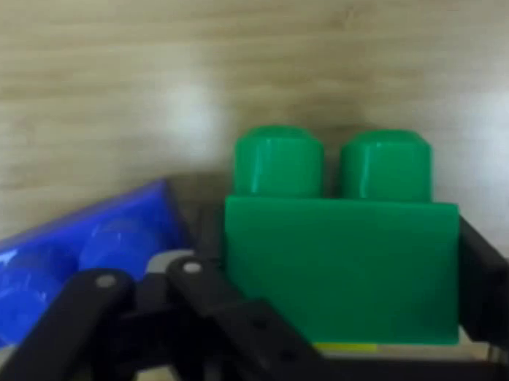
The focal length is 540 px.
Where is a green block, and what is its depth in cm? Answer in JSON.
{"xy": [348, 260], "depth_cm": 14.1}
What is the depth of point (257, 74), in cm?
17.6
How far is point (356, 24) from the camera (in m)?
0.173
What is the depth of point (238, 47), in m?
0.174
